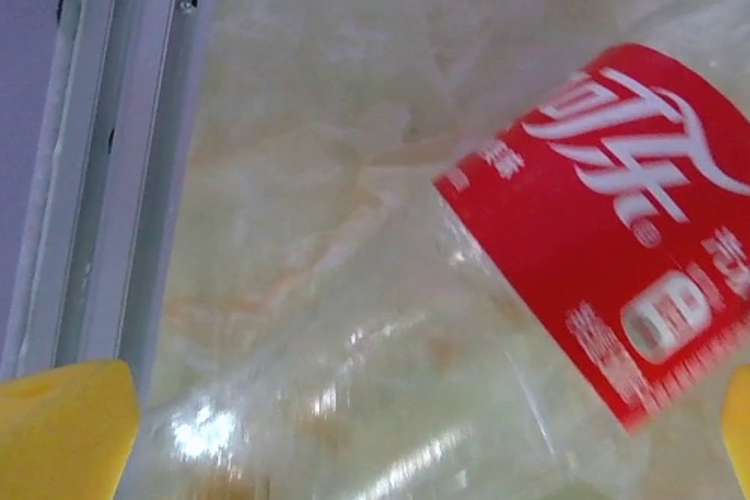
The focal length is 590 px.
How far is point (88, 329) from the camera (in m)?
0.176
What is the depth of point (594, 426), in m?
0.148
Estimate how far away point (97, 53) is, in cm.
20.4
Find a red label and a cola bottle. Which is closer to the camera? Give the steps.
Red label: pixel (633, 207), depth ≈ 9.5 cm
Cola bottle: pixel (482, 362), depth ≈ 15.1 cm
Depths: 9.5 < 15.1
Closer to the camera: red label
